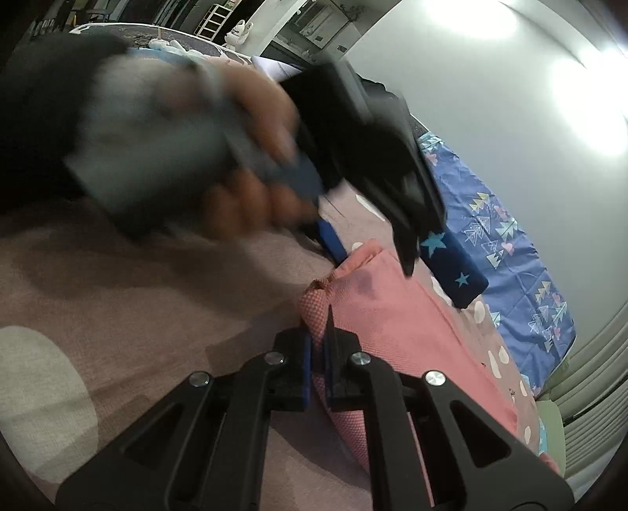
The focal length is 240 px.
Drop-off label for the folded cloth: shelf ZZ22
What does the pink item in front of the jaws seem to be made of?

Fabric

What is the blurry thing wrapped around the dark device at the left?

A person's hand

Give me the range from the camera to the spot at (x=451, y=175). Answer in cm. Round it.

around 102 cm

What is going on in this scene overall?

A gripper with black jaws is at a piece of pink fabric lying on a brownish-pink spotted cloth. A blurry hand holding a dark device reaches in from the left. Behind them are a blue patterned fabric, a pale wall and bright lights.

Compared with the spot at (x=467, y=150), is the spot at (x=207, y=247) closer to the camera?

yes

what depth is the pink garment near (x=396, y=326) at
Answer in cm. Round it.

around 20 cm

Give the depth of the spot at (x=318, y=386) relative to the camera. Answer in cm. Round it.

around 11 cm

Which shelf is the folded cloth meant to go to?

Shelf ZZ22

